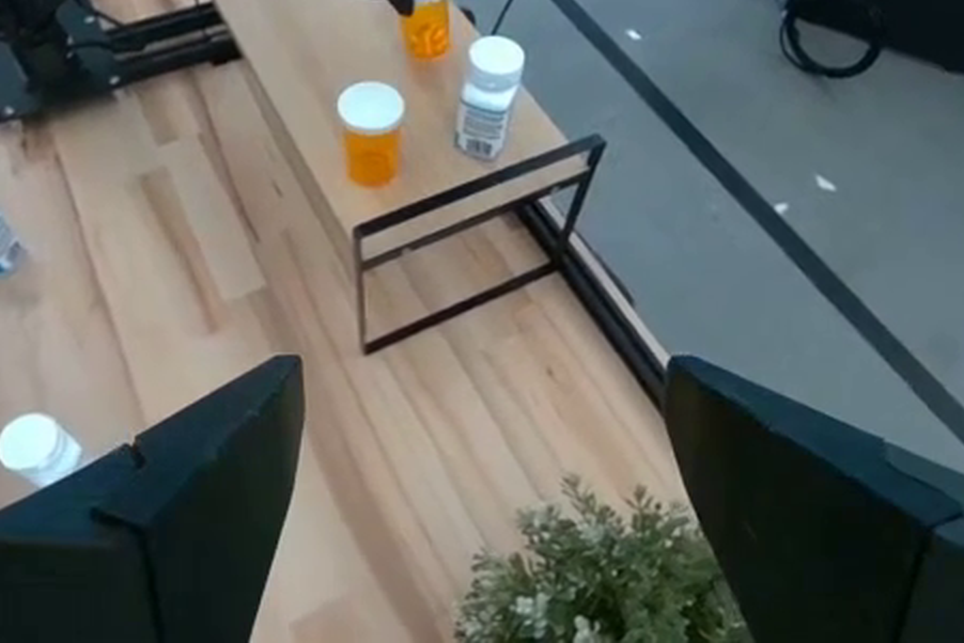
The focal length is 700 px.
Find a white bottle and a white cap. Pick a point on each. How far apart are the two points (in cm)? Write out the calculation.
White bottle: at (496, 54), depth: about 48.2 cm
White cap: at (368, 101), depth: about 47.7 cm
Difference in the image plane: about 9.5 cm
Depth difference = 48.2 - 47.7 = 0.5 cm
Distance = sqrt(difference in the image plane^2 + depth difference^2) = sqrt(9.5^2 + 0.5^2) = 9.5 cm
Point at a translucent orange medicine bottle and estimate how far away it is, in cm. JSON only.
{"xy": [428, 22], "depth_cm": 54.1}
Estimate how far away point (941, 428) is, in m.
1.521
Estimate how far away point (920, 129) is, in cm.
202.6
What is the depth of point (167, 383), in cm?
58.1
